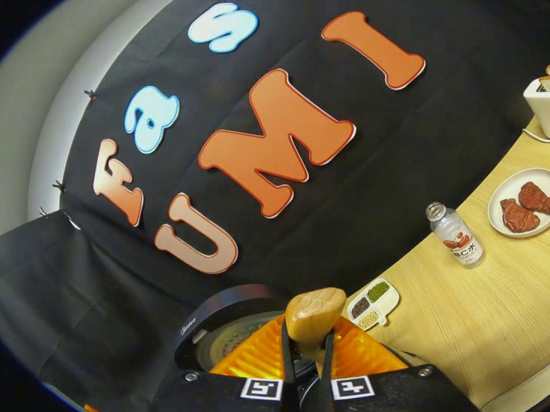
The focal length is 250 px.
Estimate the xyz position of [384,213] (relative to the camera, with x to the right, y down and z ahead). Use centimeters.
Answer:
(30.9, 2.5, 62.5)

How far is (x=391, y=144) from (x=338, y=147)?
0.479 ft

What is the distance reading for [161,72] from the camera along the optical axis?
1.985 ft

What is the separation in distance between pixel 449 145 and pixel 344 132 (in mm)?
310

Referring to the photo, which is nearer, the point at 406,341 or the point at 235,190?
the point at 406,341

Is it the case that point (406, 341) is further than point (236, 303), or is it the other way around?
point (406, 341)

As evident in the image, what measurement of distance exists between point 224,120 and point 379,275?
72.6 centimetres

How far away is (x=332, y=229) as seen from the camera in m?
0.675

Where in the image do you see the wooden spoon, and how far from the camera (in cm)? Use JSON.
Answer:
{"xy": [314, 311], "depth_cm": 9.8}

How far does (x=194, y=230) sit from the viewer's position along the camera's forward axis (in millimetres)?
779

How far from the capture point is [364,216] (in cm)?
64.1

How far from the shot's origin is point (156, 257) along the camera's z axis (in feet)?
2.903

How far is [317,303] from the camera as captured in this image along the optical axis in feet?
0.339

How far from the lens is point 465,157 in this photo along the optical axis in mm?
510

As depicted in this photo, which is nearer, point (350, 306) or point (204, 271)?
point (350, 306)

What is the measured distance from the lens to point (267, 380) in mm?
62

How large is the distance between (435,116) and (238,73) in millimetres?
559

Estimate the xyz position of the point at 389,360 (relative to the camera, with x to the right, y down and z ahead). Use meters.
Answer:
(0.045, 0.074, 0.070)
